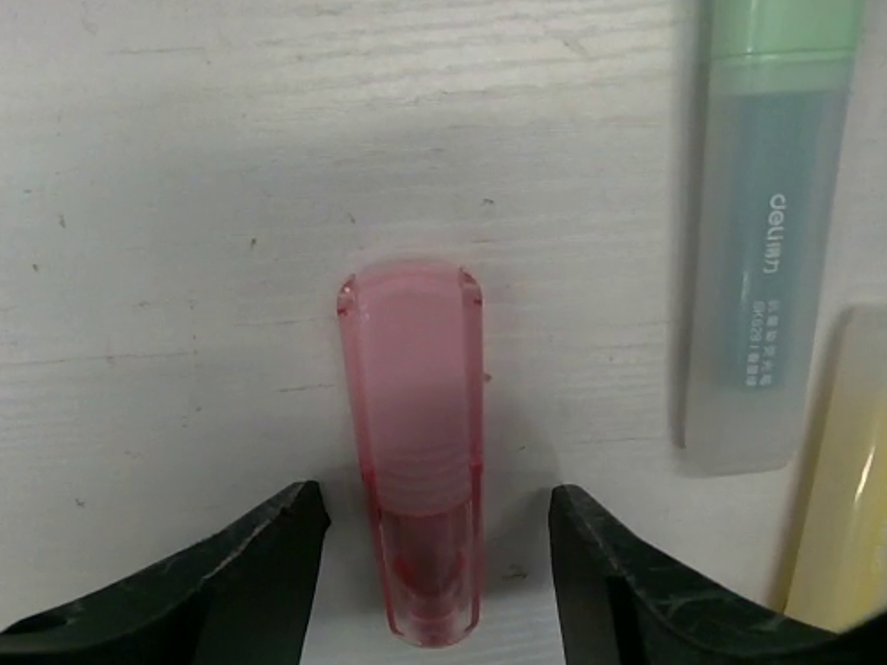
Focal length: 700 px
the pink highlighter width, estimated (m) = 0.025
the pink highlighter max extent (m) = 0.084
